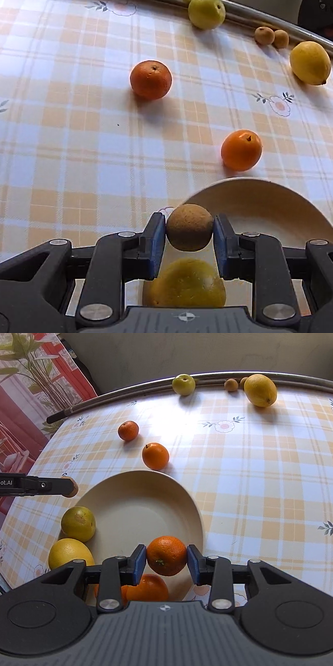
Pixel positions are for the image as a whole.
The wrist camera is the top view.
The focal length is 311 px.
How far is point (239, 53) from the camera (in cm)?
38.5
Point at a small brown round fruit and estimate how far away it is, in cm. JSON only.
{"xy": [190, 227], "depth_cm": 13.5}
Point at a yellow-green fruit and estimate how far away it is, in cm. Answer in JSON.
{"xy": [187, 284], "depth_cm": 16.6}
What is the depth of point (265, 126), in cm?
33.1
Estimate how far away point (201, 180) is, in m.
0.262
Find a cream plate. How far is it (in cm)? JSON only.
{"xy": [280, 203], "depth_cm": 25.8}
